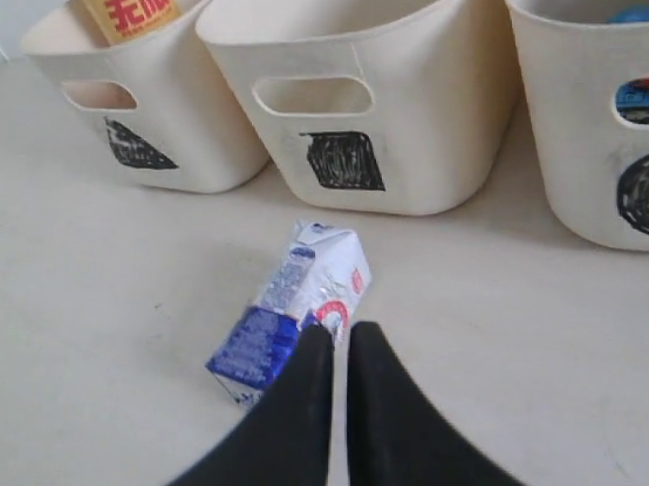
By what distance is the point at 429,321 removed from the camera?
1.080ft

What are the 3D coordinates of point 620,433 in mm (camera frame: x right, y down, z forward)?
(129, 83, 255)

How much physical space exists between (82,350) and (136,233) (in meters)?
0.114

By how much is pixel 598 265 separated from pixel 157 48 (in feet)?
0.997

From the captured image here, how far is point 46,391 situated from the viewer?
0.395 metres

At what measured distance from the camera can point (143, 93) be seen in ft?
1.337

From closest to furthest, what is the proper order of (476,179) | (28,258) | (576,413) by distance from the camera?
(576,413) < (476,179) < (28,258)

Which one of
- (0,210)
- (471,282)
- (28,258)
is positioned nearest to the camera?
(471,282)

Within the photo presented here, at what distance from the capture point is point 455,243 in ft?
1.192

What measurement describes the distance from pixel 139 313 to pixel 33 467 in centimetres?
11.1

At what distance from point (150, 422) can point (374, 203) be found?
0.625 feet

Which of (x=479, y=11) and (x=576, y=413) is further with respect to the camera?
(x=479, y=11)

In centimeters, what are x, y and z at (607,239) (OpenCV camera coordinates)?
(15.4, -0.2, 31.3)

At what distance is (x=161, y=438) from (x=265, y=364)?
0.312ft

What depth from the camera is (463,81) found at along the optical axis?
1.055 feet

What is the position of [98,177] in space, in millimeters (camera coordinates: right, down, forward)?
(-223, -66, 581)

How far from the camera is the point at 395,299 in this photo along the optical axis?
34.8 cm

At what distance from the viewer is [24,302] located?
18.66 inches

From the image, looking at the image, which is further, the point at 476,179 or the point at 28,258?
the point at 28,258

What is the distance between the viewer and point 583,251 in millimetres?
327

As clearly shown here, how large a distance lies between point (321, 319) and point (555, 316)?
0.123m

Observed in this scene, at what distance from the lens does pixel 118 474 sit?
33.1 centimetres

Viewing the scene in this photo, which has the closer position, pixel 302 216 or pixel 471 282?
pixel 471 282
